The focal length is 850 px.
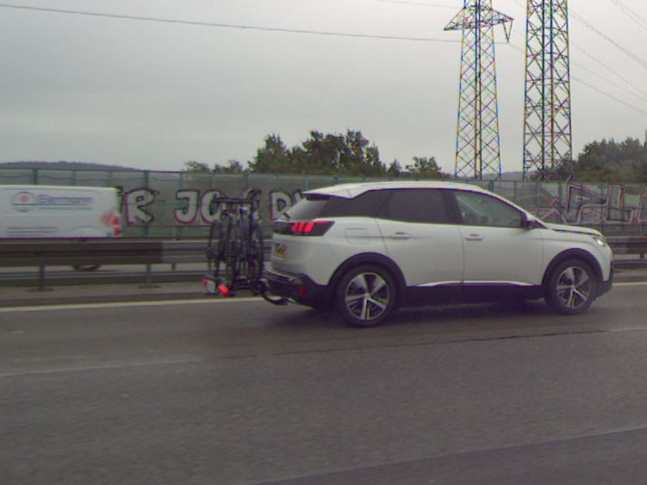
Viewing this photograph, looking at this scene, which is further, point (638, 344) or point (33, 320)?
point (33, 320)

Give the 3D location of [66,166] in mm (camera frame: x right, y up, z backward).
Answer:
(-8499, 2562, -32060)

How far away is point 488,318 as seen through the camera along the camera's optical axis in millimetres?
9875

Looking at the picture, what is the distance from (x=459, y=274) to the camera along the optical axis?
387 inches

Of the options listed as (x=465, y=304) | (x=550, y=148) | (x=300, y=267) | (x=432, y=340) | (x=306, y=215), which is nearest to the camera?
(x=432, y=340)

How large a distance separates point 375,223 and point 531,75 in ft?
186

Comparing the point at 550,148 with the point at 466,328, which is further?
the point at 550,148

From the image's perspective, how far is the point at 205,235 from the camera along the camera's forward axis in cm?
912

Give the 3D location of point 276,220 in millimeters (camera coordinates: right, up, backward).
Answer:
(-451, 234, -9241)

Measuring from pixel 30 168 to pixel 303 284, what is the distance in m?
24.6

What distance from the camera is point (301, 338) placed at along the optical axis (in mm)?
9258

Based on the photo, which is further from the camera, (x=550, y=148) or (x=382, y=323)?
(x=550, y=148)

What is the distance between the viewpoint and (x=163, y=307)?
29.7 ft

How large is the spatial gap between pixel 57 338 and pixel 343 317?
2.87m

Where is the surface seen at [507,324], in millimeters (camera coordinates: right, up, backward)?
(2046, -896, -9399)

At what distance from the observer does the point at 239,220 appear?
32.5ft

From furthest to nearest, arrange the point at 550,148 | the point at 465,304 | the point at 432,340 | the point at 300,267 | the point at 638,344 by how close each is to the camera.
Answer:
the point at 550,148 > the point at 465,304 > the point at 300,267 > the point at 432,340 > the point at 638,344

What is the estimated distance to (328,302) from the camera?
30.9 feet

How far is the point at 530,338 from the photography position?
8.48m

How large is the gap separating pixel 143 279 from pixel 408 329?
8.90 ft

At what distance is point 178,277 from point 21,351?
146cm

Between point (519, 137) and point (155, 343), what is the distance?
5828 cm

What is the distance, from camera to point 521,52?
6368 centimetres
